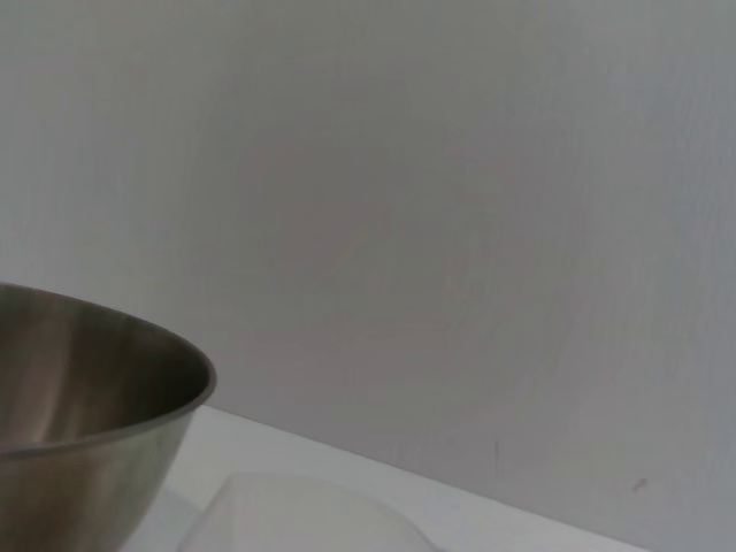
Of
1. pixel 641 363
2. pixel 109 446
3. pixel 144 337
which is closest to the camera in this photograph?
pixel 109 446

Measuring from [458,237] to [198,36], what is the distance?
0.737ft

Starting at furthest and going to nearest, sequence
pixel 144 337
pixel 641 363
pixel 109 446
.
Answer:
pixel 641 363 > pixel 144 337 > pixel 109 446

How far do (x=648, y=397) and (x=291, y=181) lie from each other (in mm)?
262

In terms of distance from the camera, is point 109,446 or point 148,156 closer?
point 109,446

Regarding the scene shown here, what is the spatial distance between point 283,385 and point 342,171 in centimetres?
15.7

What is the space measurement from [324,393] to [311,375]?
0.052 ft

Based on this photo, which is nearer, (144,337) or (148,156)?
(144,337)

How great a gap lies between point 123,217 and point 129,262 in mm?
33

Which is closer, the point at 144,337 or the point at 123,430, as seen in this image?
the point at 123,430

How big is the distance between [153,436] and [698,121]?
32.8cm

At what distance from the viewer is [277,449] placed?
18.54 inches

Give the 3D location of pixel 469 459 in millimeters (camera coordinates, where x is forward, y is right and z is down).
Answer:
(455, 61, 119)

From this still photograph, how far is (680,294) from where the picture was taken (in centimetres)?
40.0

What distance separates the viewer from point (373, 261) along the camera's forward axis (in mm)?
457

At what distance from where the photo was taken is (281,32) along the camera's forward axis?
456mm

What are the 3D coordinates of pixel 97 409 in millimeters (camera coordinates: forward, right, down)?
(328, -130, 62)

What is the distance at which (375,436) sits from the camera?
475 millimetres

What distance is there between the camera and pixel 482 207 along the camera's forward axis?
42.9 cm

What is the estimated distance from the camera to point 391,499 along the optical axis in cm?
43.1

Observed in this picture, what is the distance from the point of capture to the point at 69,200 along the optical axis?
0.532 m

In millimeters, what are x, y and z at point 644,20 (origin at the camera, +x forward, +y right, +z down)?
(385, 147, -141)

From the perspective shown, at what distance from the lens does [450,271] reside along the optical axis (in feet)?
1.448
